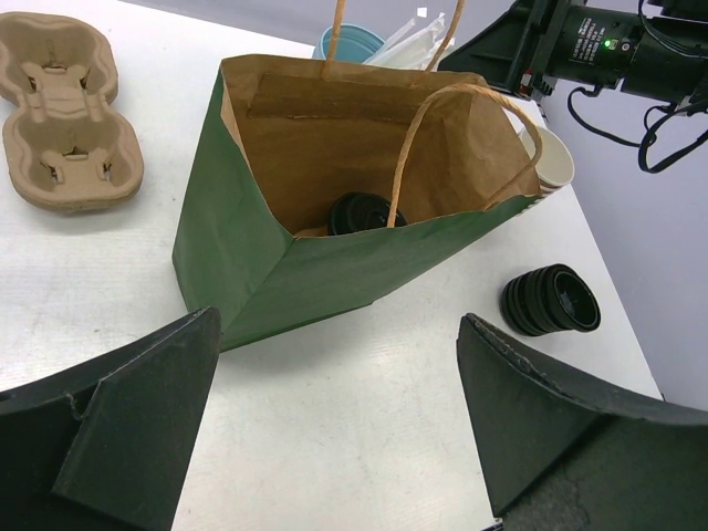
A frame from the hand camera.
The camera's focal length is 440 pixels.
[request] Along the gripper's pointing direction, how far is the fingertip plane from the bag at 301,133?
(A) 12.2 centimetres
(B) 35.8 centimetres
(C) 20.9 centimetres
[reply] (C)
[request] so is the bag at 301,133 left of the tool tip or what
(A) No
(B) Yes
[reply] (B)
